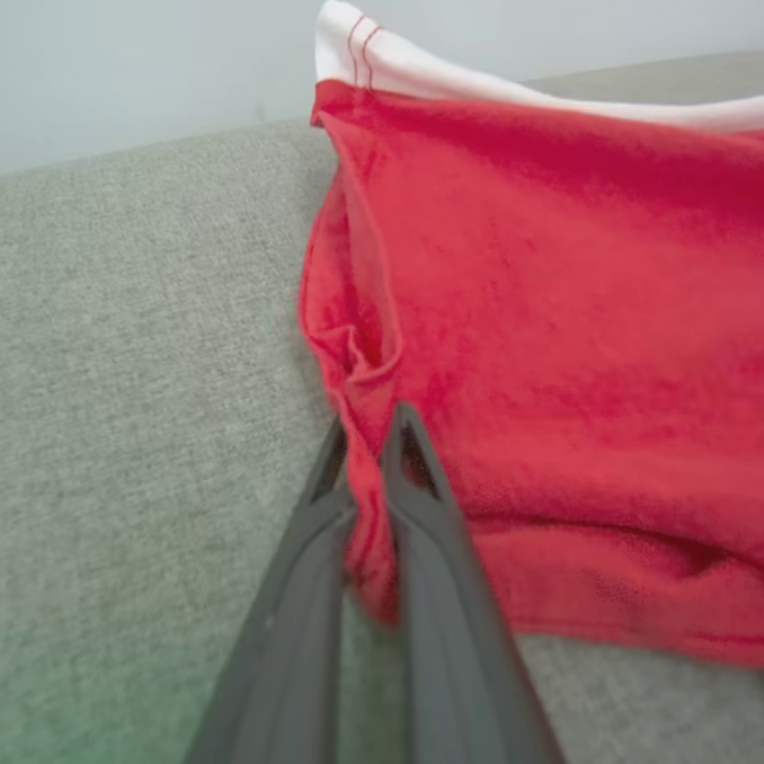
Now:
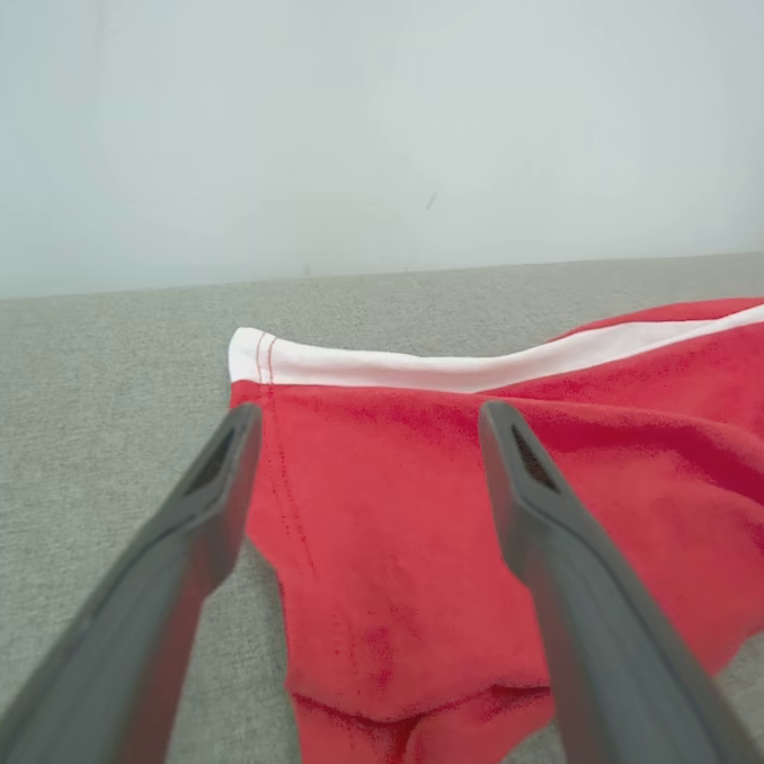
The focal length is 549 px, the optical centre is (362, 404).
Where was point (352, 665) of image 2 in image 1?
moved
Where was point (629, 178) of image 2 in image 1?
out of view
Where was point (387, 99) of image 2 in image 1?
out of view
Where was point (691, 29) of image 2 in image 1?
out of view
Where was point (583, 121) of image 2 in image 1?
out of view
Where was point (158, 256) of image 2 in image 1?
out of view
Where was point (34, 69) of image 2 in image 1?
out of view
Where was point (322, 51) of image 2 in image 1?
out of view
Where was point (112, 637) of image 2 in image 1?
on the gripper
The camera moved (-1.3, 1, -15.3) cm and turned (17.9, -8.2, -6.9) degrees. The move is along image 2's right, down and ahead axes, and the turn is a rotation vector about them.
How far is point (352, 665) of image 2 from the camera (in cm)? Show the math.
Same point in image 1: it moved, so can't triangulate
Estimated depth: about 13.3 cm
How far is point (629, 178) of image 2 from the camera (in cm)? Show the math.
Same point in image 1: out of view, so can't triangulate
Estimated depth: about 54.6 cm
